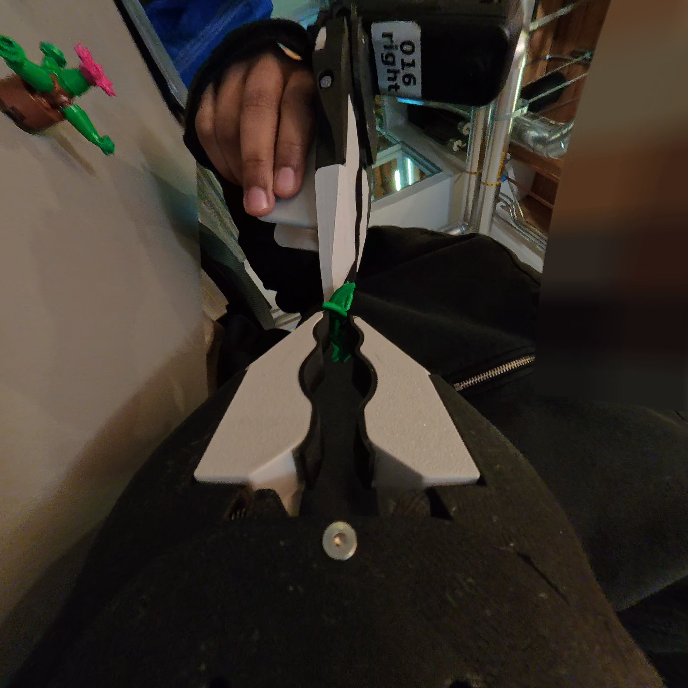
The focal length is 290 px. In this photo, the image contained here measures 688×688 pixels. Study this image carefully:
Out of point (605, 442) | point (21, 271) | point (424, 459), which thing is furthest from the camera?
point (605, 442)

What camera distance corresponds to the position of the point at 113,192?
156 millimetres

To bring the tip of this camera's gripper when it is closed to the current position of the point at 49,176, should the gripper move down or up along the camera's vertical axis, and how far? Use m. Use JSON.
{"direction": "up", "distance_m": 0.053}

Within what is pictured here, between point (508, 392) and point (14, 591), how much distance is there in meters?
0.279

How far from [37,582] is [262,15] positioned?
2107 mm

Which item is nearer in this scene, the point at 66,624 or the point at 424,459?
the point at 66,624

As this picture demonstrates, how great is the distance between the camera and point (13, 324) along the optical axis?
0.264 ft

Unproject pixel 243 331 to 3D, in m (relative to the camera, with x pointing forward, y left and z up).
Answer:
(0.269, 0.094, 0.012)

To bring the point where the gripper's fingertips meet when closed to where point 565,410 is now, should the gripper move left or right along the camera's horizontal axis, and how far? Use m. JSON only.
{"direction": "right", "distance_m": 0.180}

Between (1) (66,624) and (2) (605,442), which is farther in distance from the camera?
(2) (605,442)

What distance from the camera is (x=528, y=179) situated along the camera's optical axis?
311.2 cm

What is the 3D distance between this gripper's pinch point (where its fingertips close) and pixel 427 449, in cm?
9.4

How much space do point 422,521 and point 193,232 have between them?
0.894 feet

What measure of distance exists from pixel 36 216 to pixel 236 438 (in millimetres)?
111

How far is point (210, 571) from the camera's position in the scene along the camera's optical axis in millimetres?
46

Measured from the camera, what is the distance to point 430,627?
0.135 feet

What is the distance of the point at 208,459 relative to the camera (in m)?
0.068

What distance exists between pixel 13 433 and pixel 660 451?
350 mm

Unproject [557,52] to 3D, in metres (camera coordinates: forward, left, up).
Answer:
(2.537, -1.879, 2.559)

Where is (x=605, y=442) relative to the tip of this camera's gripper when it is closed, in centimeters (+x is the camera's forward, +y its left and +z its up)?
(6.6, -19.8, -8.9)

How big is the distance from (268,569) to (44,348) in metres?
0.093

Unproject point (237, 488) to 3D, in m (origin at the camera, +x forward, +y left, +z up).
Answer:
(0.062, 0.023, -0.031)

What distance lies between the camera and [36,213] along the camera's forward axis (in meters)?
0.103

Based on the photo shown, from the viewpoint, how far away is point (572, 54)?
8.042 ft

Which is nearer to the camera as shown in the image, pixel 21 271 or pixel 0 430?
pixel 0 430

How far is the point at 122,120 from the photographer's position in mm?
206

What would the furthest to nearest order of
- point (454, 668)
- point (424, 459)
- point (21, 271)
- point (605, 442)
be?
point (605, 442), point (21, 271), point (424, 459), point (454, 668)
